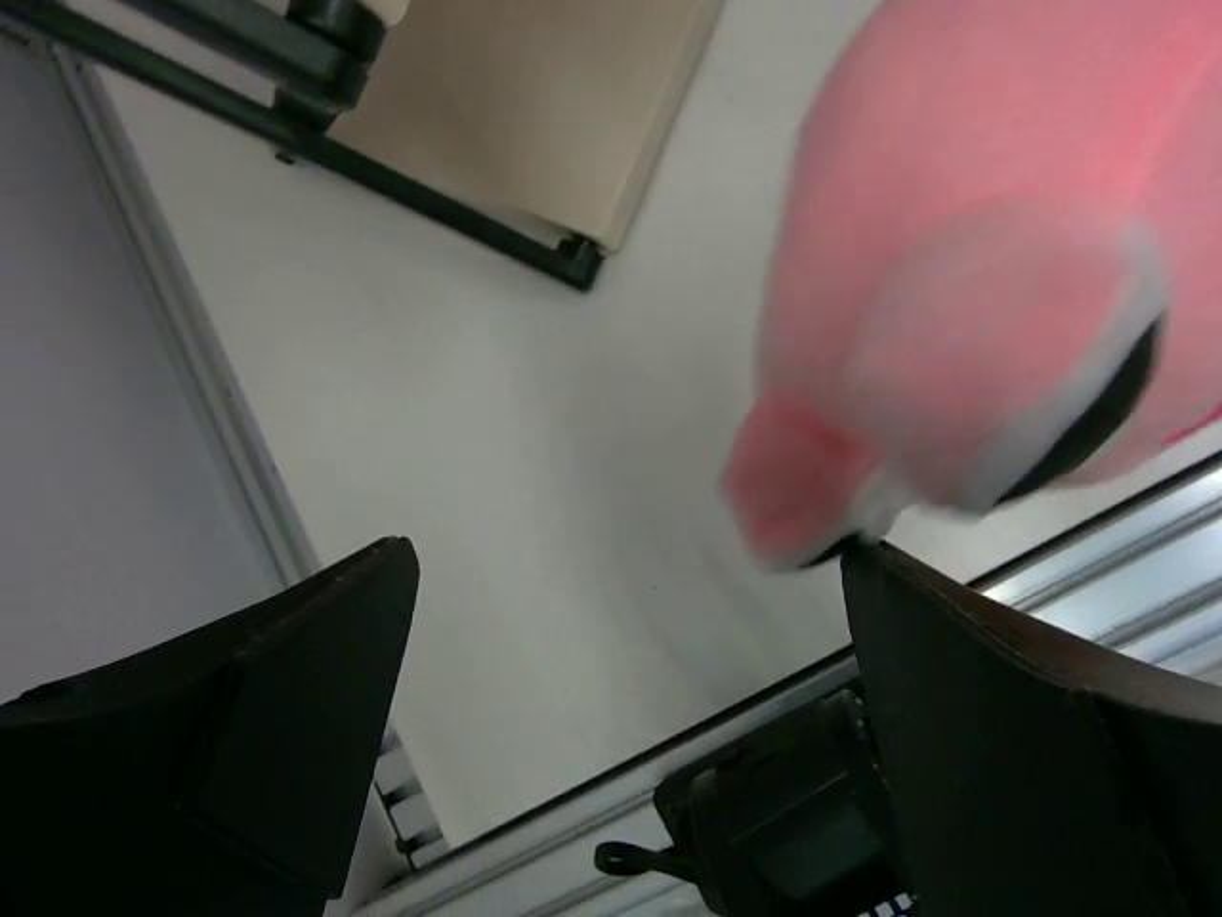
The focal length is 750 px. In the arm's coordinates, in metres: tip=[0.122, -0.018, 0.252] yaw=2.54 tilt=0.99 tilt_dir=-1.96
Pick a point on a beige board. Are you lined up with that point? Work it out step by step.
Beige board: at (527, 106)
Where the gripper would land, going straight down: (784, 536)
Gap right in the picture ≈ -0.128 m
Gap up in the picture ≈ 0.236 m
Picture right, in the arm's axes = (cos(yaw), sin(yaw)) = (cos(2.54), sin(2.54)) = (-0.824, 0.566)
Picture up, in the arm's axes = (-sin(yaw), cos(yaw)) = (-0.566, -0.824)
Move = gap right × picture right + gap up × picture up = -0.128 × (-0.824, 0.566) + 0.236 × (-0.566, -0.824) = (-0.028, -0.267) m
New position = tip + move = (0.122, -0.018) + (-0.028, -0.267) = (0.094, -0.285) m
Distance to move = √((-0.028)² + (-0.267)²) = 0.268 m
Lined up (within 0.02 m)? 0.268 ≥ 0.02, so no
